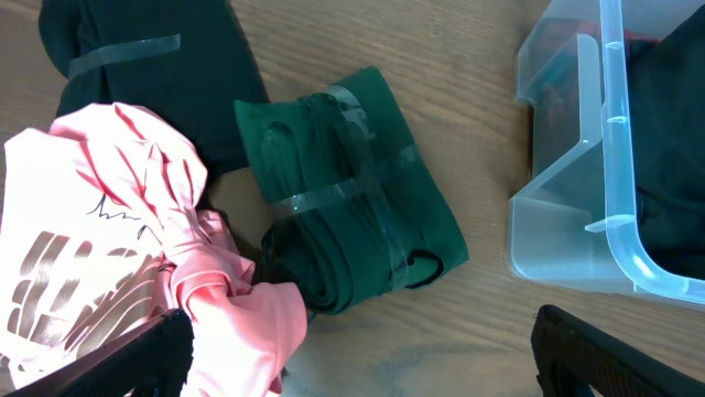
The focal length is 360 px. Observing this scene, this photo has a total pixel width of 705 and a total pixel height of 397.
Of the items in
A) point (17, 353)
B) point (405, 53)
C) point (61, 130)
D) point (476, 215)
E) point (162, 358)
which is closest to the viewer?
point (162, 358)

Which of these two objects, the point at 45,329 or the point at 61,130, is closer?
the point at 45,329

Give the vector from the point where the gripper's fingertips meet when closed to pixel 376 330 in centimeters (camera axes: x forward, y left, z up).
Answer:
(17.3, -1.7, -6.5)

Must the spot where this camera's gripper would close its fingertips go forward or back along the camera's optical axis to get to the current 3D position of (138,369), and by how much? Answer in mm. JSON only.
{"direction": "back", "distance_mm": 22}

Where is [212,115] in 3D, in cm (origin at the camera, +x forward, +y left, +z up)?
(26.3, 10.5, 6.2)

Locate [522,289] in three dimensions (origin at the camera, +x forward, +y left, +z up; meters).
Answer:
(0.295, -0.139, -0.075)

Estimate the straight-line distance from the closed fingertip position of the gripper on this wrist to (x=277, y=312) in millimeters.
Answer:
127

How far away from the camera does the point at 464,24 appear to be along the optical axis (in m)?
0.369

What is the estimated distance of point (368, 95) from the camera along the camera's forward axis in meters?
0.279

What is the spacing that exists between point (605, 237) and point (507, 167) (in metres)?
0.144

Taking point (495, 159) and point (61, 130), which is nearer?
point (61, 130)

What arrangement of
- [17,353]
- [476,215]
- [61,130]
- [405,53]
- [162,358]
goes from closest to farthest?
[162,358], [17,353], [61,130], [476,215], [405,53]

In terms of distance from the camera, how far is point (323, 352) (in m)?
0.259

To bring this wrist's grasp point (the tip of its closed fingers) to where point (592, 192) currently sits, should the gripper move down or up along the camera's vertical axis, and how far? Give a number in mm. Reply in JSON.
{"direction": "up", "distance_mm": 37}

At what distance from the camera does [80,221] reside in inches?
8.66

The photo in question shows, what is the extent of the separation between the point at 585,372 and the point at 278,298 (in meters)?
0.171

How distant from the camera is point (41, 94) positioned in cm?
28.2

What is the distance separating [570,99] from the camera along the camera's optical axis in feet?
0.876

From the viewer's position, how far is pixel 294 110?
0.823 feet

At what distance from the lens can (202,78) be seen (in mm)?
270

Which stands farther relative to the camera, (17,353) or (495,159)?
(495,159)

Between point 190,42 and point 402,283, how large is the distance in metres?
0.244

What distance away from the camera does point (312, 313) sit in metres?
0.228

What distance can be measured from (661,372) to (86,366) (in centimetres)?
10.0

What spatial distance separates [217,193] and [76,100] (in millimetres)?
112

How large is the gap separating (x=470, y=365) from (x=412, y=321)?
5.5 centimetres

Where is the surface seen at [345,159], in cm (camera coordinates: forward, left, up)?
(25.3, 0.7, 2.8)
